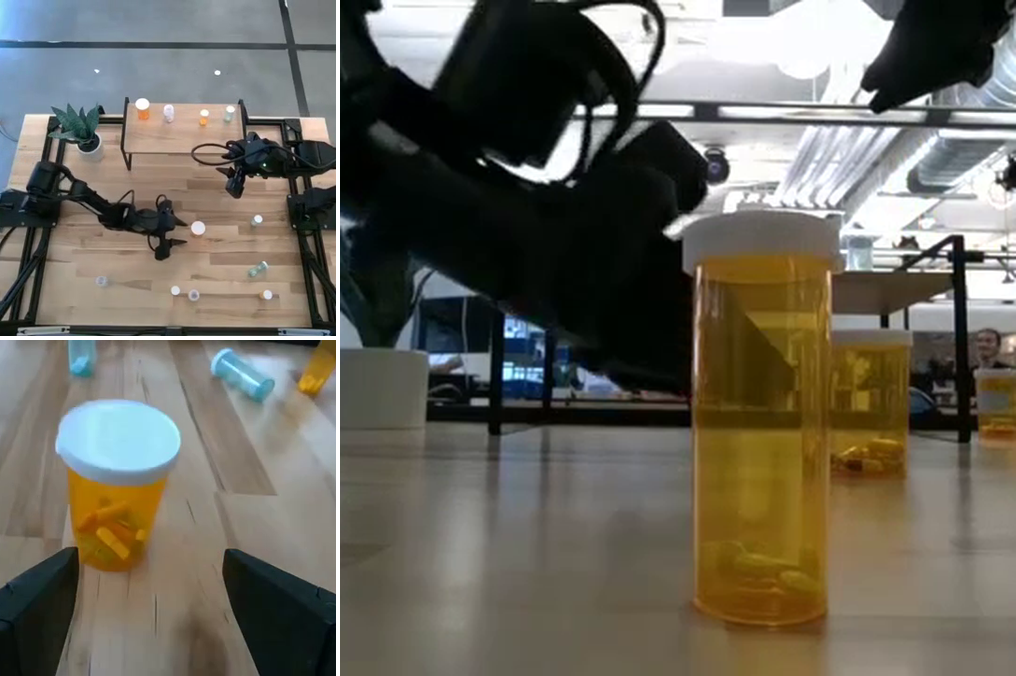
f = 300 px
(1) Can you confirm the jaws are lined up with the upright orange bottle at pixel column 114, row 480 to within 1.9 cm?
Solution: no
